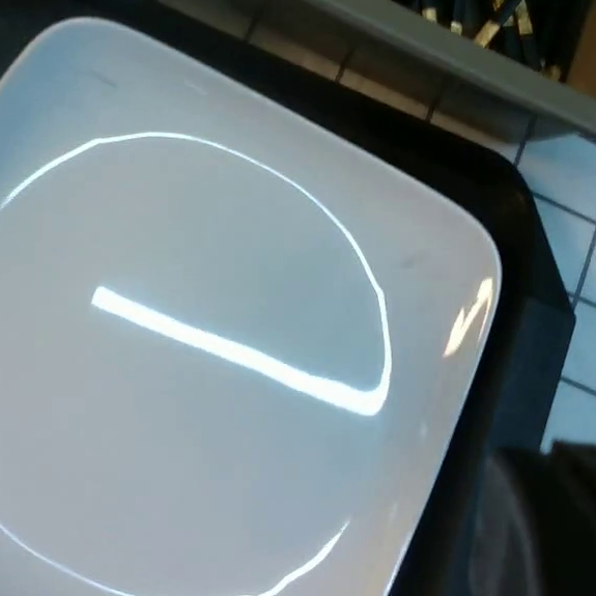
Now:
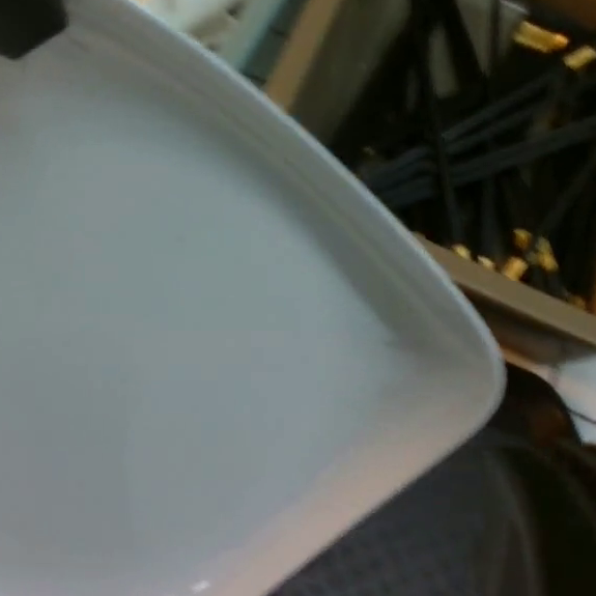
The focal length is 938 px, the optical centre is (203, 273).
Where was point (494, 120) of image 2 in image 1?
out of view
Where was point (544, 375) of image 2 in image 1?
[510, 156]
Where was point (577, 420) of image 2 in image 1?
[540, 204]
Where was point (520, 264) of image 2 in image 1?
[493, 29]
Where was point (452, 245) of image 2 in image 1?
[421, 8]
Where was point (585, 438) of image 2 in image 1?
[546, 222]
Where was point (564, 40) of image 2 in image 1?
out of view
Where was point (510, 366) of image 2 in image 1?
[474, 144]
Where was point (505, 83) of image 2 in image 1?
out of view
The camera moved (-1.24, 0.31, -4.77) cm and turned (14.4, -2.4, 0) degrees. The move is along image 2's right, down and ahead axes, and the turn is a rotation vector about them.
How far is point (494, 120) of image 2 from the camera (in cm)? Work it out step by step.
In image 1: out of view, so can't triangulate
Depth ~ 54.6 cm
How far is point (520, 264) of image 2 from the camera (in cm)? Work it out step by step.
In image 1: (493, 29)
Lens distortion: small
Corrected for the turn = (493, 29) rotated by (-14.4, 2.4, 0) degrees = (527, 268)
Parallax in x = 527 - 520 = 7 px, too small to triangulate
Depth ~ 50.6 cm
